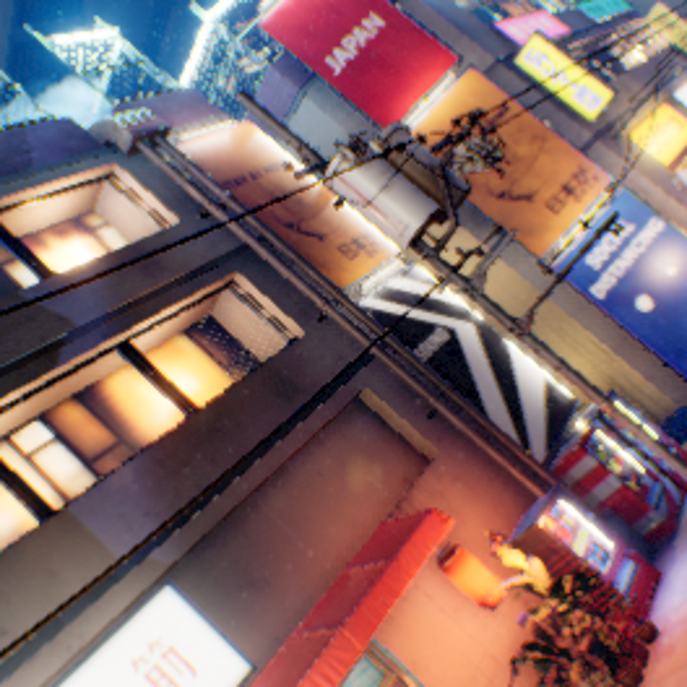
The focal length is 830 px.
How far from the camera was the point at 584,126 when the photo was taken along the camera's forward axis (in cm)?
2022

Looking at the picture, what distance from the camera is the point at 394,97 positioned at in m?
20.0

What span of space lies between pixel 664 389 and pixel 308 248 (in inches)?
351

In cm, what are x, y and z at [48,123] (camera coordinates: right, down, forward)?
(-526, -392, 1473)

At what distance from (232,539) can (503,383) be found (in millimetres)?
6705

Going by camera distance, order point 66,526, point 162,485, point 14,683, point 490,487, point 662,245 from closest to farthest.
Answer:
point 14,683 < point 66,526 < point 162,485 < point 490,487 < point 662,245

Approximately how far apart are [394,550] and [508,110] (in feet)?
41.3

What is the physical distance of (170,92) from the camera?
17.7 m

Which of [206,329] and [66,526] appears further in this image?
[206,329]

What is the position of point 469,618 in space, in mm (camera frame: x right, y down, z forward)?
(1764, 3848, 11714)

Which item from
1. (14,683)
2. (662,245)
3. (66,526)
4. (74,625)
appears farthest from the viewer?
(662,245)

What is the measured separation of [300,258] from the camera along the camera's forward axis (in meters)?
15.0

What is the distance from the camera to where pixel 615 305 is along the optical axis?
62.0 ft

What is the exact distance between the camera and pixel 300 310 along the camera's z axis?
14.5 metres

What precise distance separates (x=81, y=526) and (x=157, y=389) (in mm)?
3672

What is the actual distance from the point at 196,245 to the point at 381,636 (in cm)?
721

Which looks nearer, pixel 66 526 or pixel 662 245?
pixel 66 526

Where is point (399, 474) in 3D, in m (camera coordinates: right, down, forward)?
(0.89, 2.11, 13.39)

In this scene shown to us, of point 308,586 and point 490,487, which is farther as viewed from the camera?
point 490,487

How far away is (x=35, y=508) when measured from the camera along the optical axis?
9917mm

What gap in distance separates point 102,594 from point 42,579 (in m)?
0.68

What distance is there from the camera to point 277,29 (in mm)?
20343

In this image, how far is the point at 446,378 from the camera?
14.9m
